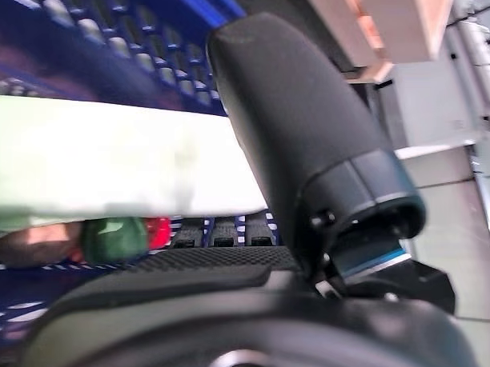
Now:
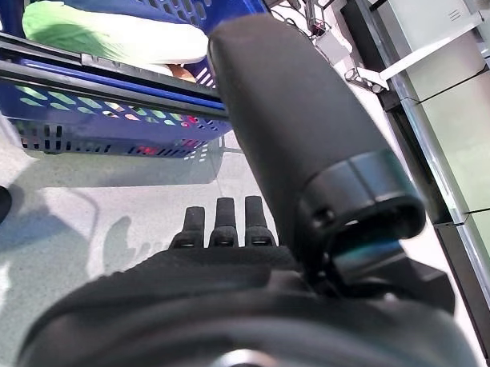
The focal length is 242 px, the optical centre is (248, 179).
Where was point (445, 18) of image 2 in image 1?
[447, 125]
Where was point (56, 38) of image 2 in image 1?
out of view
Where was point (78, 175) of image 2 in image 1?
out of view
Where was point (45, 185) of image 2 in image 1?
out of view
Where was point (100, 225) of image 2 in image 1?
out of view
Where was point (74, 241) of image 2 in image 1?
out of view
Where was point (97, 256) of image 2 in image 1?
out of view
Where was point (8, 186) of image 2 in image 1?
out of view
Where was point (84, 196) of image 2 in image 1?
out of view
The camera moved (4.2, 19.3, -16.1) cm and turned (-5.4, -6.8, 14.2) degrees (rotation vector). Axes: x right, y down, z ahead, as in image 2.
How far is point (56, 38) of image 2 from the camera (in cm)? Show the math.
Same point in image 1: out of view, so can't triangulate
Depth by eye: about 38.3 cm
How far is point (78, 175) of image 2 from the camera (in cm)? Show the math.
Same point in image 1: out of view, so can't triangulate
Depth by eye: about 49.3 cm
